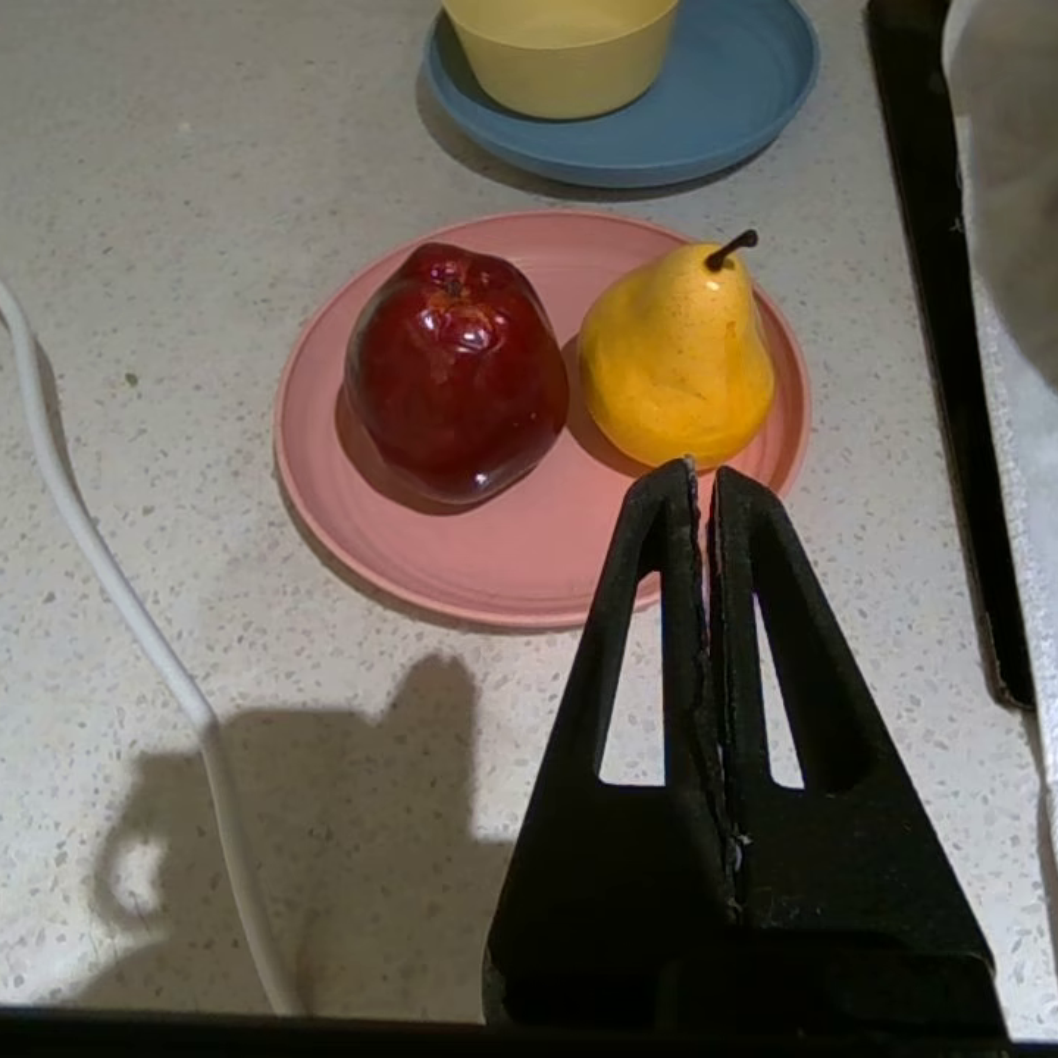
Question: How wide do my fingers need to spread to hold the dark red apple in cm? No need to be exact.
Answer: About 7 centimeters

Question: From the camera, how far is the pink plate in cm? No need to be exact.
Answer: About 32 centimeters

